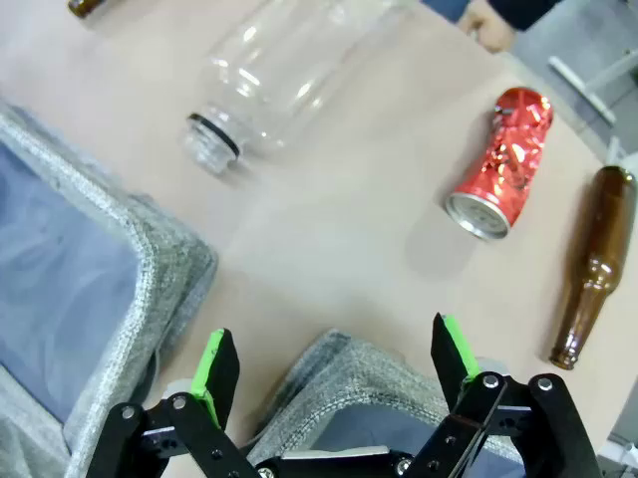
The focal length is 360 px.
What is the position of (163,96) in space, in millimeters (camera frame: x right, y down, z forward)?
(-121, -117, 250)

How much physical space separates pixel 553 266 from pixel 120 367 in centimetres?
32.9

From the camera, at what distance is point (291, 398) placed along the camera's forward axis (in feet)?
0.769

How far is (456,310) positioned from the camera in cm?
26.2

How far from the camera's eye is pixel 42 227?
0.739 feet

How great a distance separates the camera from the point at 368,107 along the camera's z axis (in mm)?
268

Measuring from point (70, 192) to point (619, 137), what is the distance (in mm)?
2147

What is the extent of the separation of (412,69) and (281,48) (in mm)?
110

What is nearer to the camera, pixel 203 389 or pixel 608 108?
pixel 203 389

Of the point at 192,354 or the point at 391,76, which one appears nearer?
the point at 192,354

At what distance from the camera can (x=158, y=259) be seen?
0.141 meters

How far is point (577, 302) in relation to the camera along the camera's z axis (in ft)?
0.812

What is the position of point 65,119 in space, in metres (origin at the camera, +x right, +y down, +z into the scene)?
(-0.212, -0.105, 0.238)

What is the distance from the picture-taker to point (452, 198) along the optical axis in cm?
25.3

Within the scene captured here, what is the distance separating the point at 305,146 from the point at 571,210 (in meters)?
0.254

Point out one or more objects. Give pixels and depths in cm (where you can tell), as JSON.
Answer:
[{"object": "clear bottle", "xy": [290, 70]}, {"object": "shiny red crushed can", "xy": [501, 164], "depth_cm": 23.3}]

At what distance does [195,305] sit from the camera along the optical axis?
0.772ft

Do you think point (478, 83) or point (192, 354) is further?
point (478, 83)
